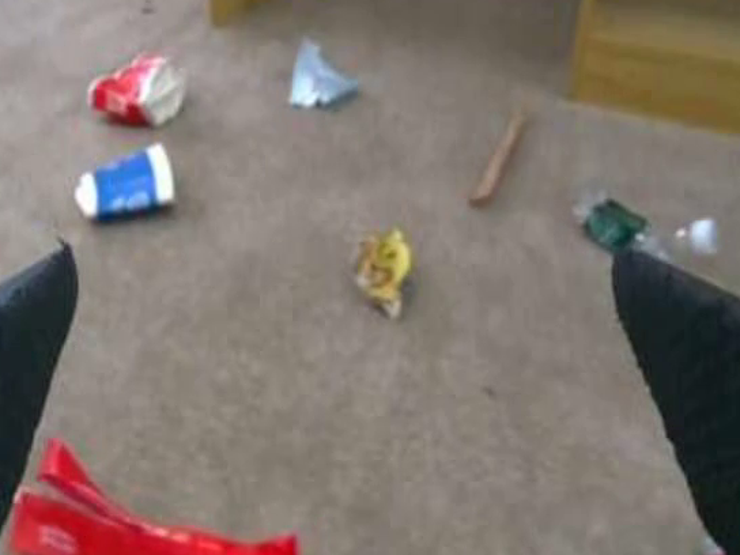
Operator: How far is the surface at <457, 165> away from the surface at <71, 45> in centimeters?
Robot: ~77.0 cm
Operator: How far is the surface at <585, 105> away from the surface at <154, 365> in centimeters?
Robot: ~80.4 cm
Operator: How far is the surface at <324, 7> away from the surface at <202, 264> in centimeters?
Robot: ~76.7 cm
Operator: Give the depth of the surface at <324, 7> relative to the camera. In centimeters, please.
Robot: ~141.6 cm
